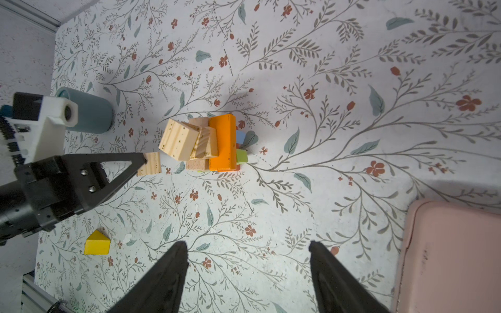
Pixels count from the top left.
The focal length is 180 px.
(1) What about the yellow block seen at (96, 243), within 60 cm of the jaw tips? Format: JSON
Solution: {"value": true}
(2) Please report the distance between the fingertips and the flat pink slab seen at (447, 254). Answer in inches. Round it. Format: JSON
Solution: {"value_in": 6}
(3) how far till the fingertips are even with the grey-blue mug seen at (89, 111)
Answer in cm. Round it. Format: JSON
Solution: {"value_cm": 28}
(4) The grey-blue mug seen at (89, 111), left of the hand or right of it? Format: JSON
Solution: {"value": "left"}
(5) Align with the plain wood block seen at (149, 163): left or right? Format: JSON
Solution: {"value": "left"}
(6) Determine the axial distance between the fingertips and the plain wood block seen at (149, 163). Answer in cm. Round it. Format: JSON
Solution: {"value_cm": 16}
